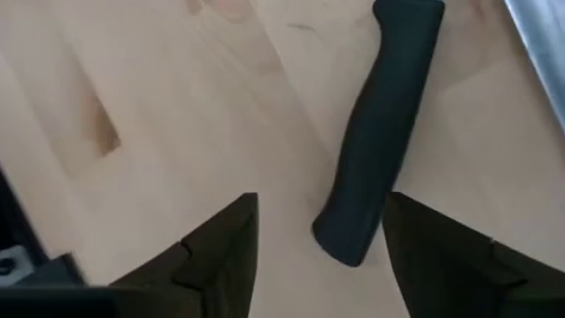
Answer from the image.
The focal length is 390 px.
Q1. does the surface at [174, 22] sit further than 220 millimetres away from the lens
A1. No.

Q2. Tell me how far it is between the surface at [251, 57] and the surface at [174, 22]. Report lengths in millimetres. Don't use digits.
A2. Forty millimetres.

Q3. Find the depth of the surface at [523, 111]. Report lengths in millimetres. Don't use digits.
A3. One hundred thirty-four millimetres.

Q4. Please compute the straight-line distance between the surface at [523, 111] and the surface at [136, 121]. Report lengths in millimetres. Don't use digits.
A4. One hundred sixty-seven millimetres.

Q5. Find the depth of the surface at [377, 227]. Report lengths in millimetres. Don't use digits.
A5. One hundred fifty millimetres.

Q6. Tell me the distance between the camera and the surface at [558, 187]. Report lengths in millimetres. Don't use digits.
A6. One hundred thirty-seven millimetres.

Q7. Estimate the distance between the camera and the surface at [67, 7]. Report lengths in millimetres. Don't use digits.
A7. One hundred eighty-five millimetres.

